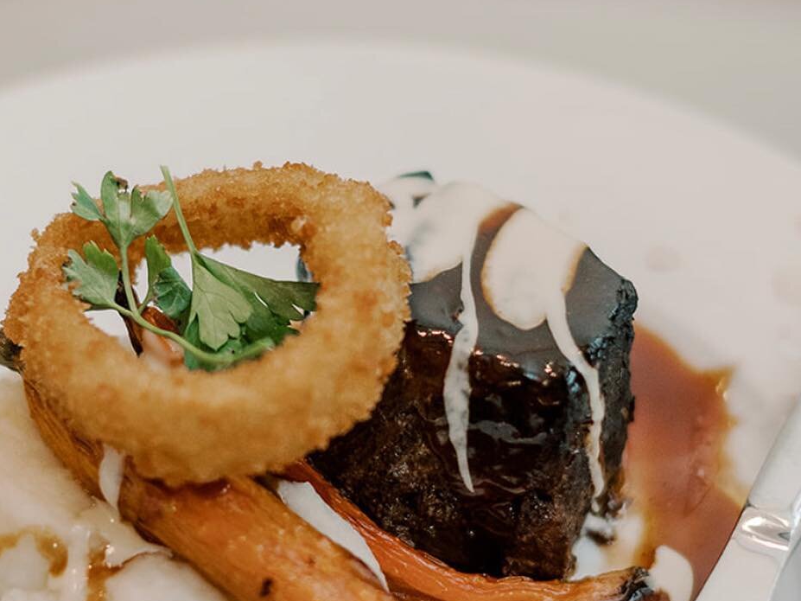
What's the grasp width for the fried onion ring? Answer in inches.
3.2 inches

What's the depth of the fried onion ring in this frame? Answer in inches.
15.4 inches

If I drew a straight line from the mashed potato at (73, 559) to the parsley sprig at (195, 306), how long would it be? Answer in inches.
2.3 inches

